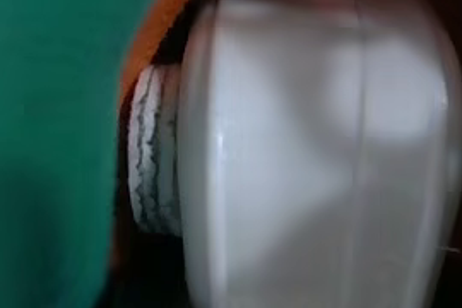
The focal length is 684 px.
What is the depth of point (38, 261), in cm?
6.5
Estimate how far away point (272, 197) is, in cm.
6.3
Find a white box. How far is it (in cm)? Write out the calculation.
Position in the image: (312, 272)
Edges: (186, 256), (434, 284)
Size in pixels = √((434 − 186)² + (284 − 256)²) = 250 px
Real size ≈ 2.5 cm
Depth = focal length × real size / size in pixels = 684 × 2.5 / 250 = 6.8 cm
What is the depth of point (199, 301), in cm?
6.9
